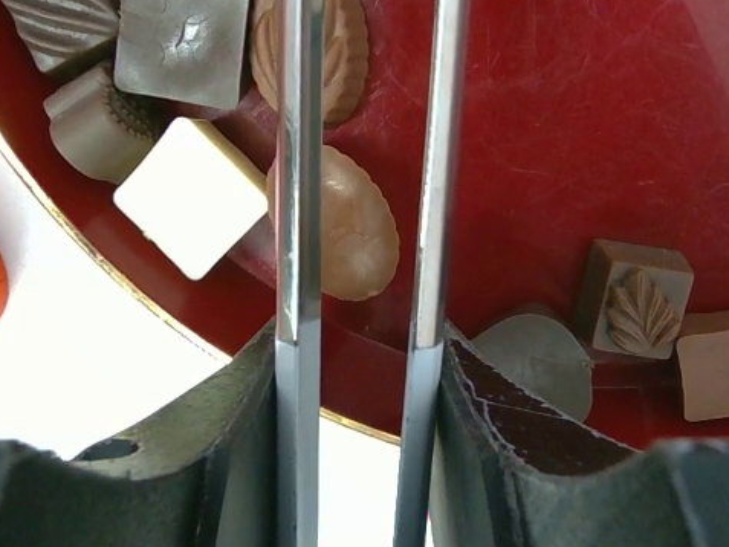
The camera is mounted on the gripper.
Range to point [200, 130] (mm)?
Answer: 139 mm
Does the camera see point [416, 468] at a greater distance than point [335, 399]?
Answer: nope
distance from camera to point [454, 530] (mm)?
Answer: 81 mm
